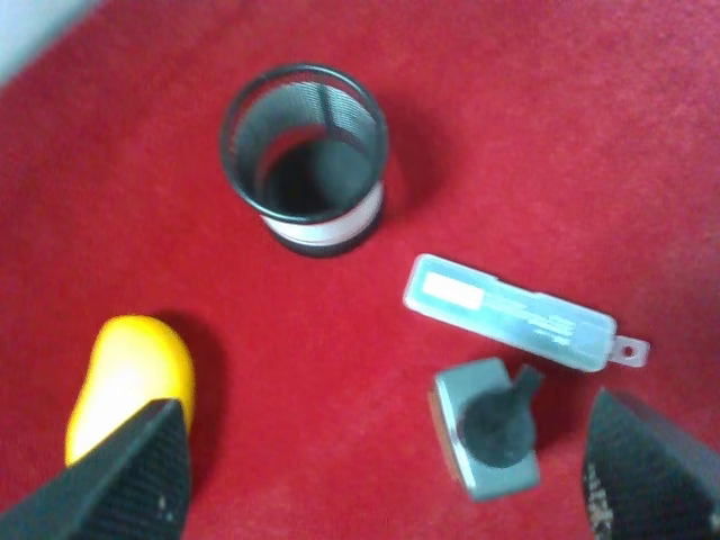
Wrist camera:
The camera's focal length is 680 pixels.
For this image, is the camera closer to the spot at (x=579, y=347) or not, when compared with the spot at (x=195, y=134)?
yes

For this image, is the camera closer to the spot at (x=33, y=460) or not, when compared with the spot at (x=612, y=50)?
yes

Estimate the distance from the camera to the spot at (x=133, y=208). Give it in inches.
19.3 inches

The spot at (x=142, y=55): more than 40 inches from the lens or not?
no

